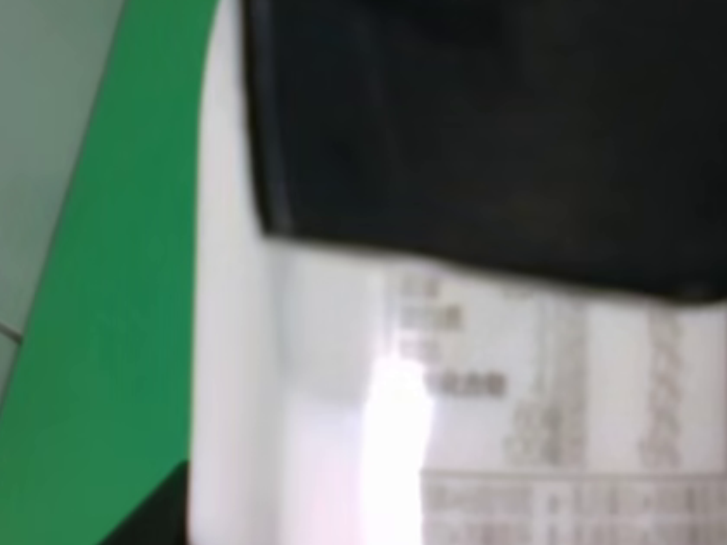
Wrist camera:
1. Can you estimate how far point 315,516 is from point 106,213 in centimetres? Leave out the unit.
47.3
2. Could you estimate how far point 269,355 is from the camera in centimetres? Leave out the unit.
7.1
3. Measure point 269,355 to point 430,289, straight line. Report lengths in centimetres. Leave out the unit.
1.3
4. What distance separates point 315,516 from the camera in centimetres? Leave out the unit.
6.7
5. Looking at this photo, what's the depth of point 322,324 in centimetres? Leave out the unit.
6.7
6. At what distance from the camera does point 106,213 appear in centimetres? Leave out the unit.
52.3
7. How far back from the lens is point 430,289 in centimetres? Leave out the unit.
6.5
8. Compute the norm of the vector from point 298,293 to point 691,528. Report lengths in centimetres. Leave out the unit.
2.9
